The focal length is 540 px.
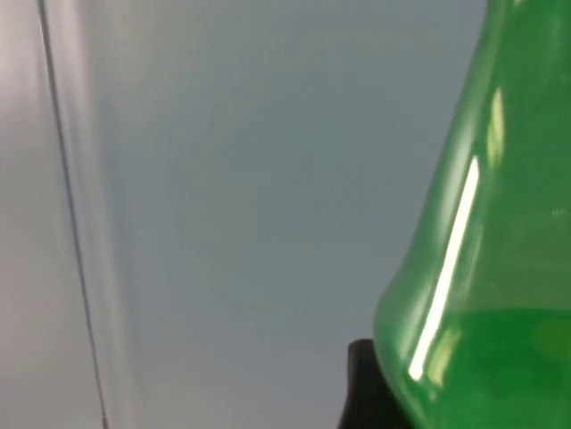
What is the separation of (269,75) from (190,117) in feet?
0.222

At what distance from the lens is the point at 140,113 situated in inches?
15.19

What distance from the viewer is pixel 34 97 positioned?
437 millimetres

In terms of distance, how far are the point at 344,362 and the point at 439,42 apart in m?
0.194

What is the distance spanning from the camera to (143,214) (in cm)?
41.0

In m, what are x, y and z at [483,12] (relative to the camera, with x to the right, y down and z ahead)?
(0.095, -0.104, 0.264)

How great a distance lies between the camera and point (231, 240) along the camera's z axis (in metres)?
0.373

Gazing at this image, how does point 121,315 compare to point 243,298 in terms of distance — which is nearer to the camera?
point 243,298

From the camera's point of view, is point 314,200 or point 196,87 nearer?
point 314,200

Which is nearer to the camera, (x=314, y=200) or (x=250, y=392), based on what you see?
(x=314, y=200)

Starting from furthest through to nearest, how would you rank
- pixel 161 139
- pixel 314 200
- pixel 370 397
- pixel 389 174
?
pixel 161 139 → pixel 314 200 → pixel 389 174 → pixel 370 397

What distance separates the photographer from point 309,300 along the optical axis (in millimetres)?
350

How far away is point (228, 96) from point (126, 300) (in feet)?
0.646

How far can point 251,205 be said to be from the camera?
14.12 inches

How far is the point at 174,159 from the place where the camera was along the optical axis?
0.381 meters

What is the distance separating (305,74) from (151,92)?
0.120 metres

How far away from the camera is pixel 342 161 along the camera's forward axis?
12.47 inches

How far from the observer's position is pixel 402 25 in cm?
28.4

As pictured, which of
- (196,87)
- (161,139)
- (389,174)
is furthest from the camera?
(161,139)

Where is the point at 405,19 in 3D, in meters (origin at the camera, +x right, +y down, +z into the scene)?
(0.062, -0.109, 0.283)

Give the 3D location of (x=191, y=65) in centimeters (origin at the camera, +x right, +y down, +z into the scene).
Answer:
(-6.0, -10.7, 35.5)

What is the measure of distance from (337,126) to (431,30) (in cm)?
7.0

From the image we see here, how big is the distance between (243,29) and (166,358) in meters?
0.257
